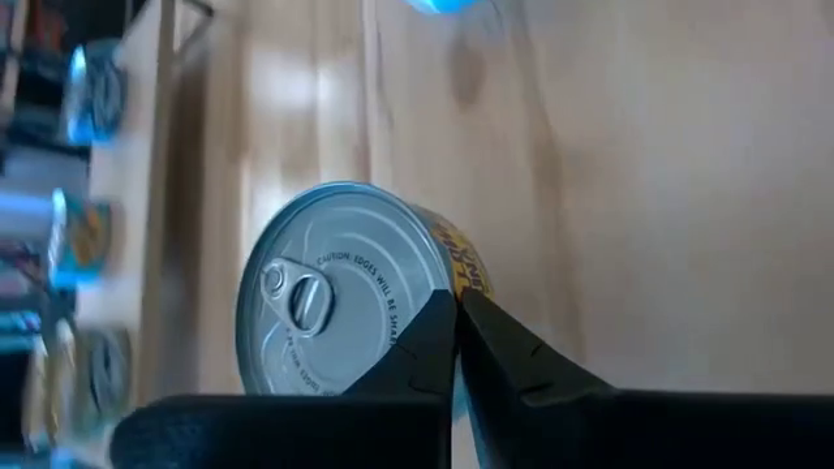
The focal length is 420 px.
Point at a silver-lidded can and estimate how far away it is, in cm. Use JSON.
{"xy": [355, 255], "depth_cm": 12.5}
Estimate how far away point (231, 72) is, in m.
0.356
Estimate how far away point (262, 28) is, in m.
0.326
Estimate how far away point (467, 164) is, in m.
0.182
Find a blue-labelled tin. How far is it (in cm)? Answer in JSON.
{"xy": [82, 220], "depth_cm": 36.6}
